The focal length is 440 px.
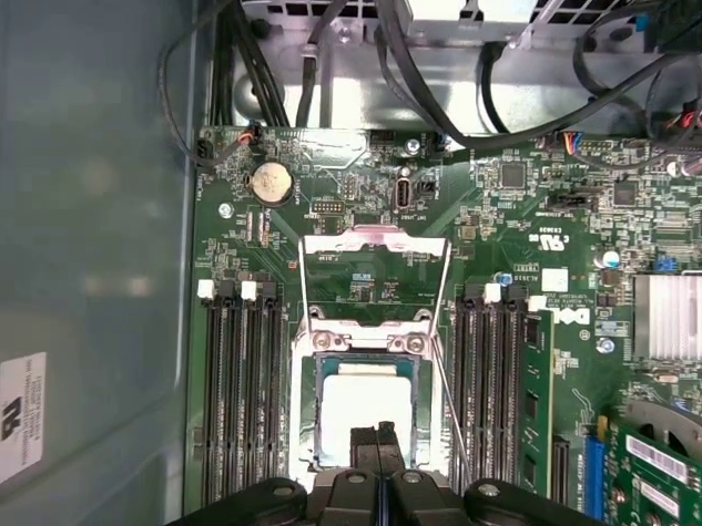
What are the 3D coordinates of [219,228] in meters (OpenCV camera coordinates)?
(-0.067, -0.018, 0.225)

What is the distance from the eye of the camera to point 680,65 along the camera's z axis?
236 millimetres

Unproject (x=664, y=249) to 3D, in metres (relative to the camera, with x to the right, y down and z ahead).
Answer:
(0.161, -0.007, 0.224)

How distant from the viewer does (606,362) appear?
22.2 centimetres

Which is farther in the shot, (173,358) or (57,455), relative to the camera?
(173,358)

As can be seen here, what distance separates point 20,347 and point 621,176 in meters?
0.261

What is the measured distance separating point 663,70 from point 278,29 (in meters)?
0.200

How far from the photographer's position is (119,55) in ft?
0.505

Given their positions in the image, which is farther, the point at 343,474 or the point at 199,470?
the point at 199,470

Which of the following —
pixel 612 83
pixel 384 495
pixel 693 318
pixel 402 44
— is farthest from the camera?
pixel 612 83

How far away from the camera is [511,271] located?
8.82 inches

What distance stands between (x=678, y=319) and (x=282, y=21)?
0.255 metres

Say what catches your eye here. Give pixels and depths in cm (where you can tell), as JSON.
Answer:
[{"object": "cpu cover", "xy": [373, 243]}, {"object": "round coin battery", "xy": [273, 184], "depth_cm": 22.0}]

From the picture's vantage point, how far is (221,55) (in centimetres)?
24.4

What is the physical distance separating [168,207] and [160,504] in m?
0.138

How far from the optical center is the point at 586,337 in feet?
0.729

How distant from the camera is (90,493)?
0.471 ft

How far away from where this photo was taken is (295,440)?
0.218m
